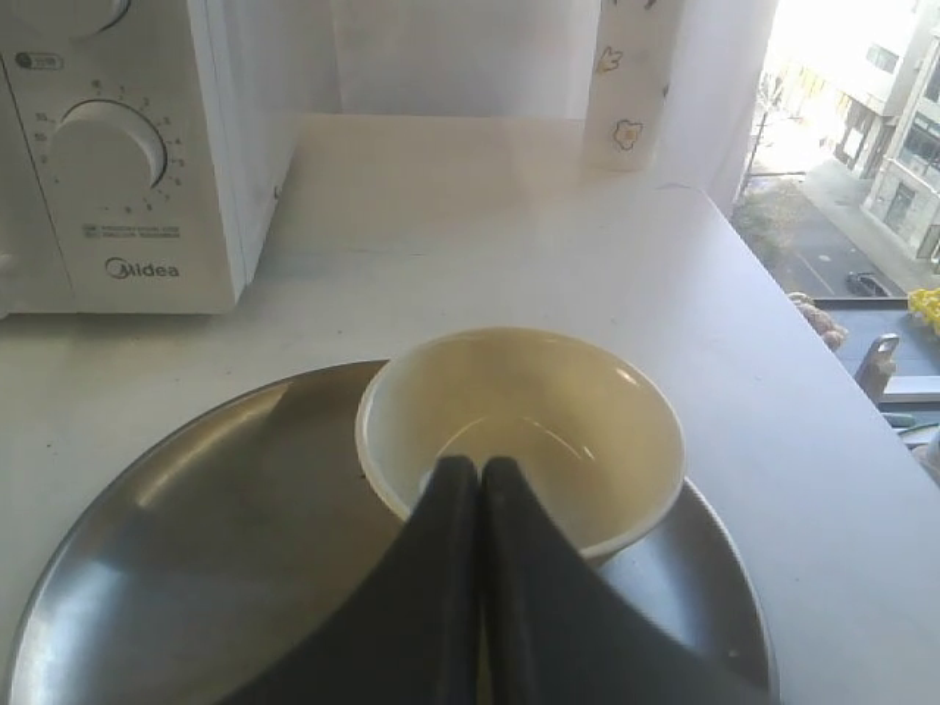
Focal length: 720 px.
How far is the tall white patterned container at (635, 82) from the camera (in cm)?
54.2
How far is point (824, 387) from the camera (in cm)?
38.7
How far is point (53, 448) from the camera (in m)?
0.324
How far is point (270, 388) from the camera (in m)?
0.339
